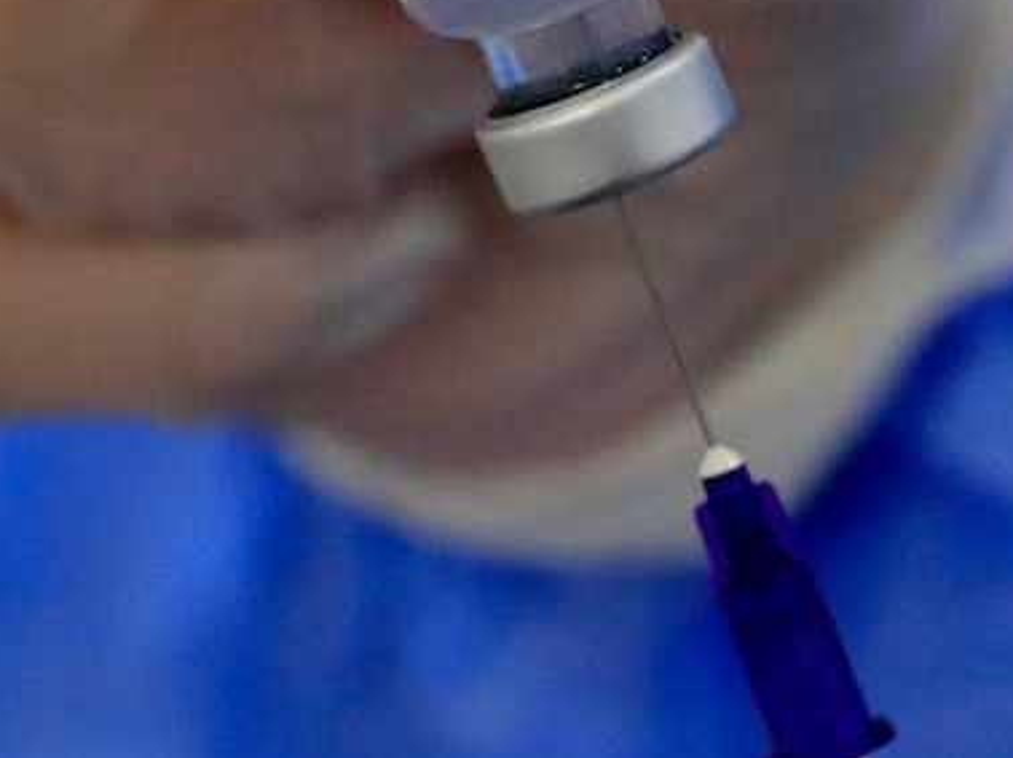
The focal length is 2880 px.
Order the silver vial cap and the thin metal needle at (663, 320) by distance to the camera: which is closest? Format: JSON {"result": "silver vial cap"}
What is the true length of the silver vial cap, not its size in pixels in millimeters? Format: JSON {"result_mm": 13}
